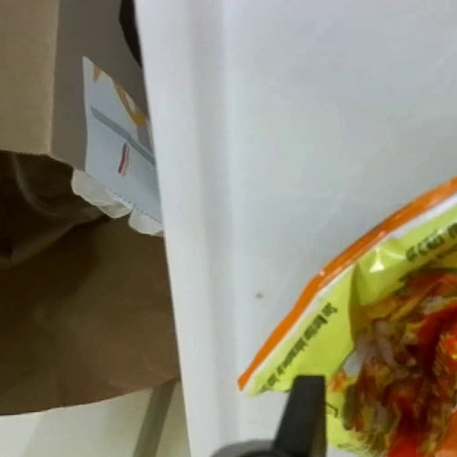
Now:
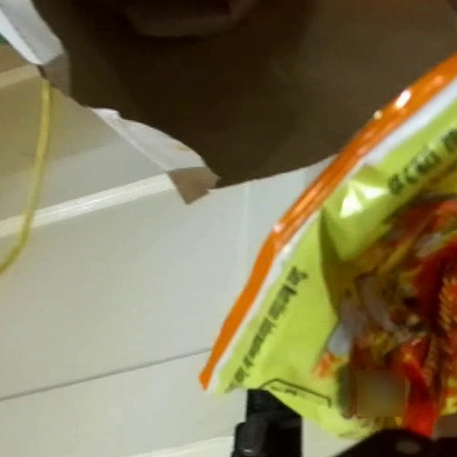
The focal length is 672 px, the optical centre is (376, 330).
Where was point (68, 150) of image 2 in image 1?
out of view
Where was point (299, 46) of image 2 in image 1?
[67, 298]
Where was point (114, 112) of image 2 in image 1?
out of view
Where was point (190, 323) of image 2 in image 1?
out of view
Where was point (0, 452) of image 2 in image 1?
out of view
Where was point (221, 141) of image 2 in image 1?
out of view
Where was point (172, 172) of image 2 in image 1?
out of view
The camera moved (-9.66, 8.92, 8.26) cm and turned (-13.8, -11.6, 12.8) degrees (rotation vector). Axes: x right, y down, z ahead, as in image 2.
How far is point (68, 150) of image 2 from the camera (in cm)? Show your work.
In image 1: out of view, so can't triangulate
Estimated depth ≈ 89.0 cm
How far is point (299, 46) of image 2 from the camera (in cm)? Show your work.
In image 1: (67, 298)
Lens distortion: small
Without the rotation = (67, 298) rotated by (13.8, 11.6, -12.8) degrees = (196, 193)
Shift in y = 193 − 46 = 147 px
Pixels from centre = 193 − 330 = -137 px
Depth = (focal length × move down − pixels from centre × move ahead) / shift = (672 × 8.92 − (-137) × 8.26) / 147 = (5994.24 − (-1131.62)) / 147 = 7125.86 / 147 = 48.5 cm
